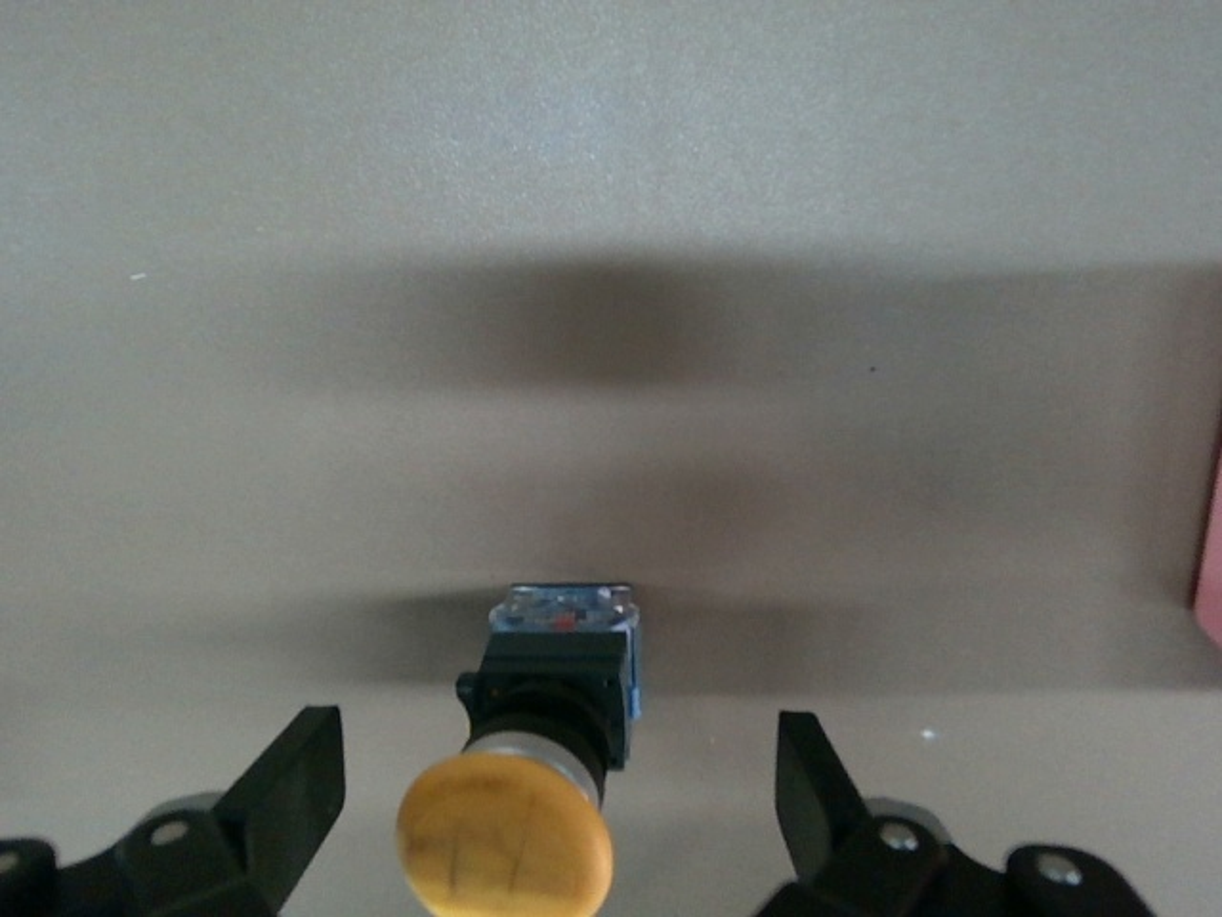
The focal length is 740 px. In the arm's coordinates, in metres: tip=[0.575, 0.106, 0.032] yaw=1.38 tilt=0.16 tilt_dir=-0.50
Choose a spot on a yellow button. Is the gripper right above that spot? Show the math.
Yellow button: at (505, 831)
Spot straight below the gripper: (567, 730)
Error right in the image: about -0.005 m
Error up in the image: about 0.011 m (measured parallel to the ground, though from here the point appears below the landing spot)
Image right, in the arm's axes = (cos(yaw), sin(yaw)) = (cos(1.38), sin(1.38)) = (0.190, 0.982)
Image up, in the arm's axes = (-sin(yaw), cos(yaw)) = (-0.982, 0.190)
Move = error right * image right + error up * image up = -0.005 * (0.190, 0.982) + 0.011 * (-0.982, 0.190) = (-0.012, -0.003) m
Target = tip + move = (0.575, 0.106) + (-0.012, -0.003) = (0.563, 0.103) m
Length of the move = sqrt((-0.012)^2 + (-0.003)^2) = 0.012 m
Lined up (within 0.02 m)? 0.012 < 0.02, so yes
